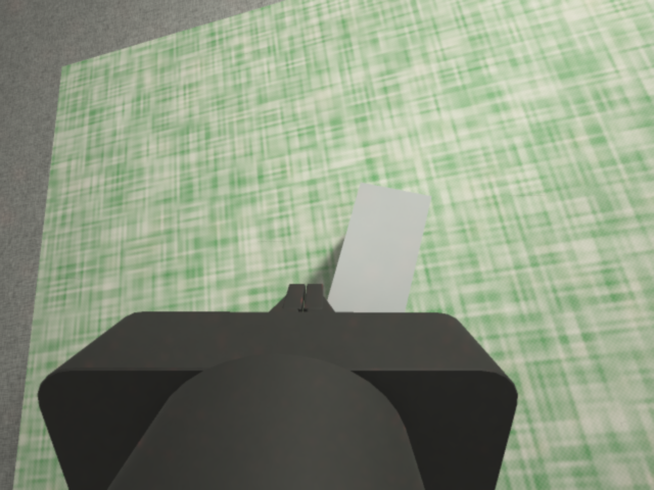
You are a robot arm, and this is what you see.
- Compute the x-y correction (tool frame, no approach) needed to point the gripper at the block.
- right by 0.046 m; up by 0.021 m
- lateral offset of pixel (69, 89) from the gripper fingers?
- left by 0.300 m
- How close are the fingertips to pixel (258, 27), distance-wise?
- about 0.312 m
